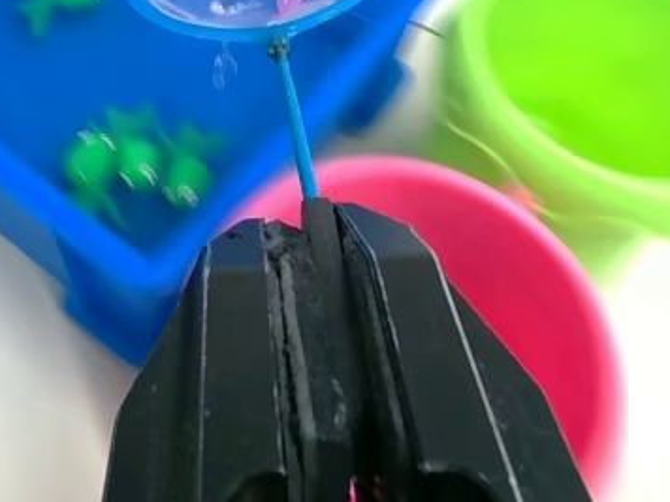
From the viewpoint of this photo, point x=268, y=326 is 0.07 metres away.
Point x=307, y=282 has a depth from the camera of 0.08 metres.
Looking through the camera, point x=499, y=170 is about 0.25 metres away.
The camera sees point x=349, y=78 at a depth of 0.24 metres.
